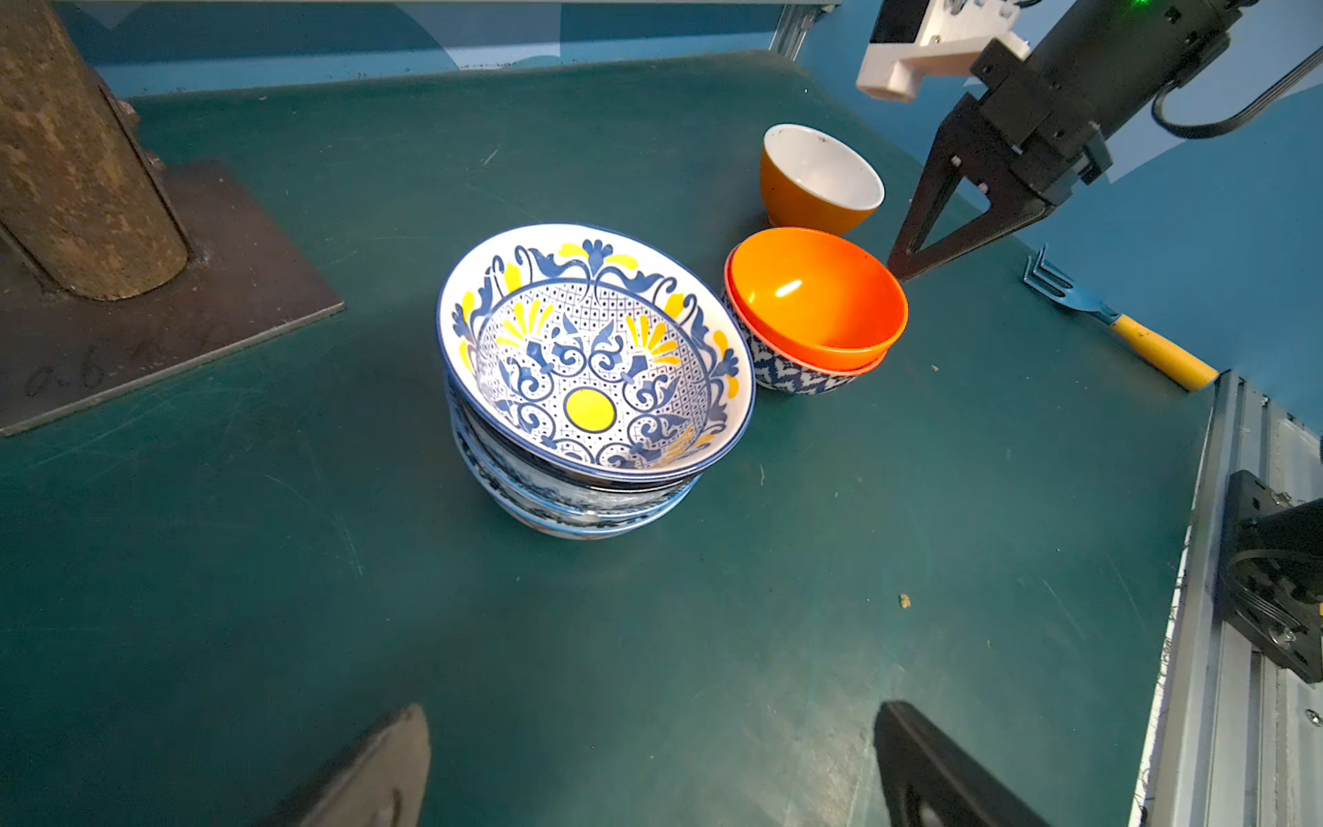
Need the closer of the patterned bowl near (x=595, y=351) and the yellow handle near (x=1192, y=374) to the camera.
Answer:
the patterned bowl
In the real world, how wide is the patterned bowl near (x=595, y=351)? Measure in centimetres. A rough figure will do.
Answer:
roughly 12 centimetres
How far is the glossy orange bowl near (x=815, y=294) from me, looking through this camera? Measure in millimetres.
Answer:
roughly 318 millimetres
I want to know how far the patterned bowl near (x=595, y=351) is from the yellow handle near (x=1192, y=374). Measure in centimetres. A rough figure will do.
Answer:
roughly 62 centimetres
